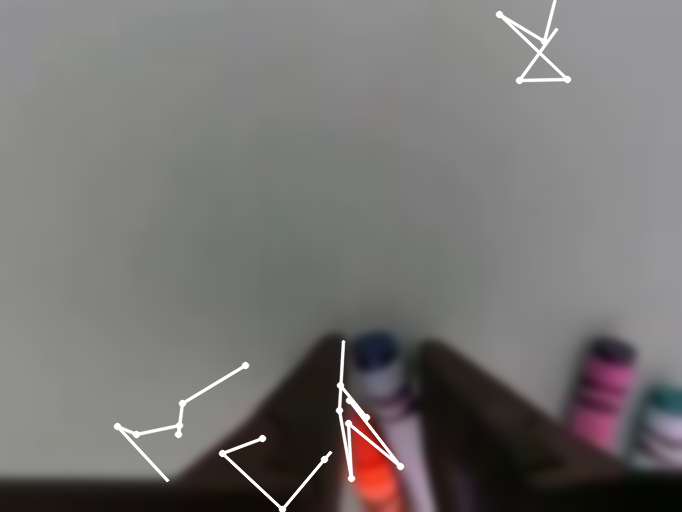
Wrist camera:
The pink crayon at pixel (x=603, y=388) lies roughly 5.2 cm from the fingertips.
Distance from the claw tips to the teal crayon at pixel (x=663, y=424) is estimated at 7.1 cm.
